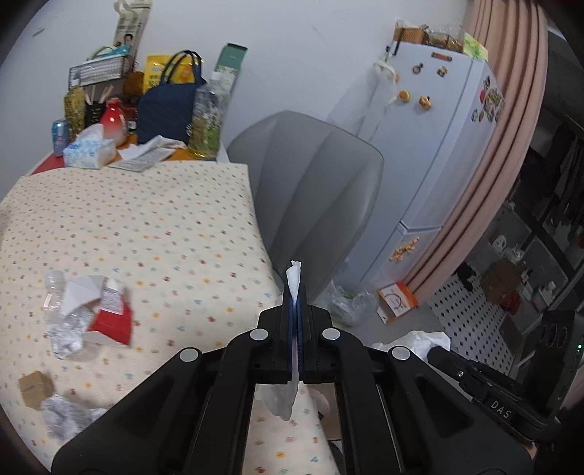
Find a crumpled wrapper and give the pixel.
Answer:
(67, 418)

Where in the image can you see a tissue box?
(89,147)

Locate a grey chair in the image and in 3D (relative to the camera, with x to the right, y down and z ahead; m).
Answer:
(313,190), at (0.059, -0.117, 0.594)

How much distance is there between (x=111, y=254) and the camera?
0.781 feet

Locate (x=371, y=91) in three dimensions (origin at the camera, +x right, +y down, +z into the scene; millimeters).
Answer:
(408, -733, 935)

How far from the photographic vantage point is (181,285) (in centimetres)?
24.9

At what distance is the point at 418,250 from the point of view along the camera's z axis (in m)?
1.137

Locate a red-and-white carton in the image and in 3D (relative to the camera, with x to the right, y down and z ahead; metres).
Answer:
[109, 318], at (-0.197, 0.091, 0.170)

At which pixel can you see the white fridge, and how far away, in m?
[438,145], 0.715 m

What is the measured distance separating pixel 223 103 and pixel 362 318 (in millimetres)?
1035

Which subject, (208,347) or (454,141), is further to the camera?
(454,141)

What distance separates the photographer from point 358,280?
1.175 metres

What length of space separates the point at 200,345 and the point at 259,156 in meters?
0.558

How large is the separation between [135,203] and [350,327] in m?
1.121

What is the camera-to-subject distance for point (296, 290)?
11.1cm

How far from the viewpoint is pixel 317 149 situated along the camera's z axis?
0.600m

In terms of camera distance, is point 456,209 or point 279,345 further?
point 456,209

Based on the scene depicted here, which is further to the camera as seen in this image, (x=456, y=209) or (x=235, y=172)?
(x=456, y=209)

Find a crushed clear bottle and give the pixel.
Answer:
(60, 322)

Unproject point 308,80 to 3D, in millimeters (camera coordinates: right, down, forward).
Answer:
(75, -698, 849)

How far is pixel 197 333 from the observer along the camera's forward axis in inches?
8.30

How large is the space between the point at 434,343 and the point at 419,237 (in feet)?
3.367

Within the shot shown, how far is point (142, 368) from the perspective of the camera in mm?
156
